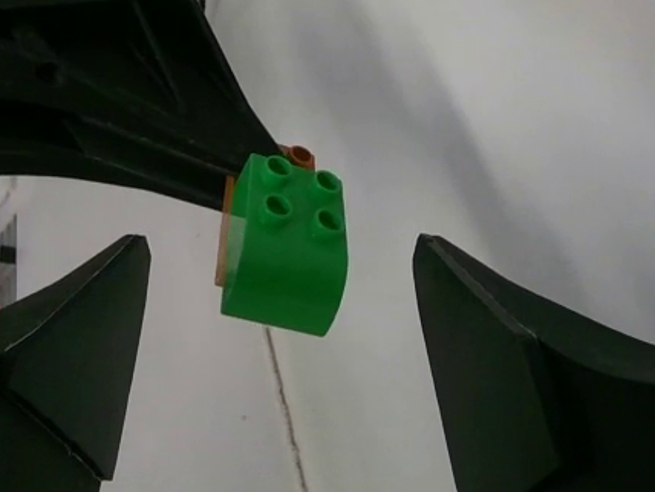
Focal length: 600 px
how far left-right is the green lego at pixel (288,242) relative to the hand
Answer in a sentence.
With respect to the gripper tips, the lateral displacement of the green lego at pixel (288,242) is 2 millimeters to the right.

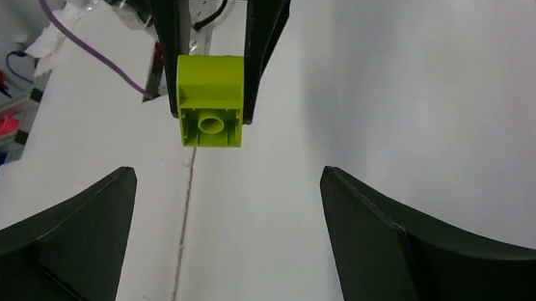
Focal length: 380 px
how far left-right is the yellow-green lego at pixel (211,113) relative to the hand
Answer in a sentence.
With respect to the gripper tips, the lateral displacement of the yellow-green lego at pixel (211,113) is 8 millimeters to the left.

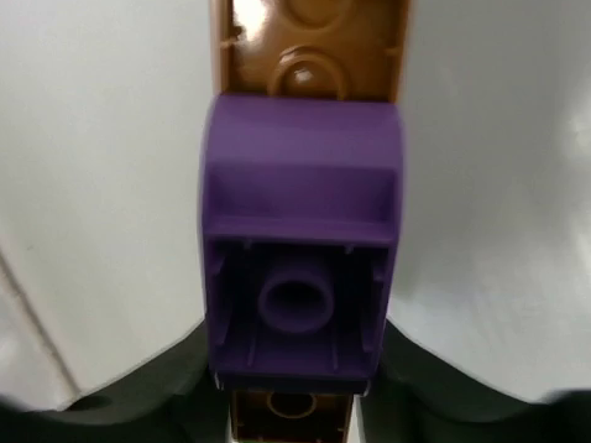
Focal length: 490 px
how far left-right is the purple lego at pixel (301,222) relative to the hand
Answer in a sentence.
With respect to the gripper tips, the lateral displacement of the purple lego at pixel (301,222) is 2 millimeters to the right.

